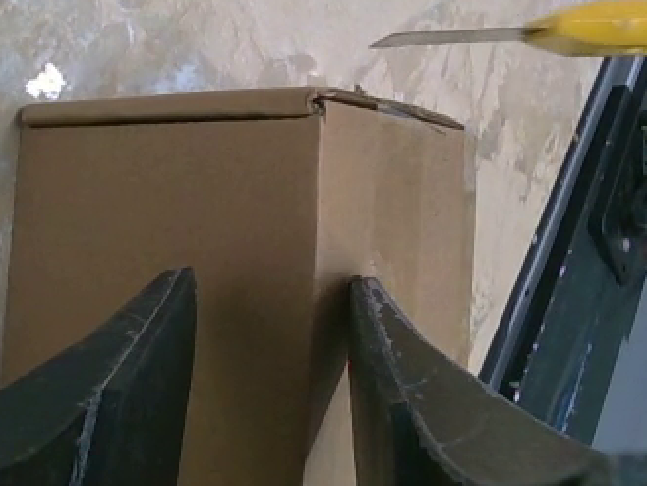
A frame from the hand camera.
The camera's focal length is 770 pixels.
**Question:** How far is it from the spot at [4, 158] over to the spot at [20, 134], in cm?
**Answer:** About 0.7 cm, straight-line.

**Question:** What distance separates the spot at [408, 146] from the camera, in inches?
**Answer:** The spot at [408, 146] sits about 6.3 in away.

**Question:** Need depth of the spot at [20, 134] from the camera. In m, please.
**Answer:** 0.200 m or so.

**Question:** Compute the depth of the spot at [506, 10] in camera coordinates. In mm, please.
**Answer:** It's about 417 mm away.

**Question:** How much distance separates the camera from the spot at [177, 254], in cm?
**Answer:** Around 16.0 cm.

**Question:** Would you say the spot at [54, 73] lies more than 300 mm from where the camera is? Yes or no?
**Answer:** No

